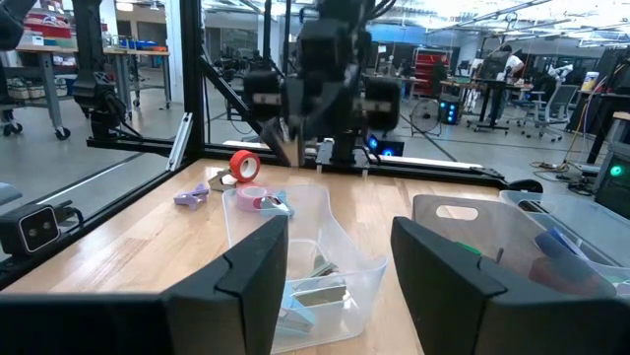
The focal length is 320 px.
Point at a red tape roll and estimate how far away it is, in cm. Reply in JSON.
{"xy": [243, 162], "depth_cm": 65.5}
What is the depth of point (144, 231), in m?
0.455
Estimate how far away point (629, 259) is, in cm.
46.6
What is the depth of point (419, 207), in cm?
43.3
